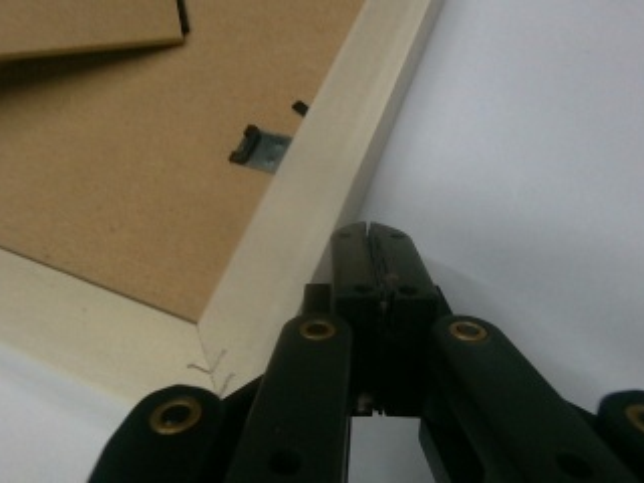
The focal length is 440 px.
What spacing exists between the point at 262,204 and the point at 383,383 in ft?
0.208

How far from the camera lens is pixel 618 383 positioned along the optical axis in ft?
0.355

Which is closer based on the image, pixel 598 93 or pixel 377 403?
pixel 377 403

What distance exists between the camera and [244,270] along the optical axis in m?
0.108

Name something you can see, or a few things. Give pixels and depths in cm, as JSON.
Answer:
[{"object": "small metal retaining clip", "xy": [256, 147], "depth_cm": 14.4}]

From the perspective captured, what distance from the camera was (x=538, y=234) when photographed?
12.9cm

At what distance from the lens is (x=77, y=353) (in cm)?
10.2

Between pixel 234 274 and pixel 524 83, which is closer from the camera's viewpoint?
pixel 234 274

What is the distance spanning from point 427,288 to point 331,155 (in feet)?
0.205

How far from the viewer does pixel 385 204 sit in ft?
0.461

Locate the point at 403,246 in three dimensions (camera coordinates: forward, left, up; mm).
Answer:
(90, -17, -1)

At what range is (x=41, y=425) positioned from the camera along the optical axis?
0.122 meters

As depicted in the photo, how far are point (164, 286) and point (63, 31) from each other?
0.119 meters

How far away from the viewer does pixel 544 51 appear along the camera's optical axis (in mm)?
163

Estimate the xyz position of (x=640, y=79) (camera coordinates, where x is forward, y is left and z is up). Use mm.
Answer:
(151, -111, 57)

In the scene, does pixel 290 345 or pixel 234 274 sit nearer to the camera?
pixel 290 345

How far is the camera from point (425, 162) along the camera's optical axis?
0.147 metres

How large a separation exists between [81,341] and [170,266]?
27mm
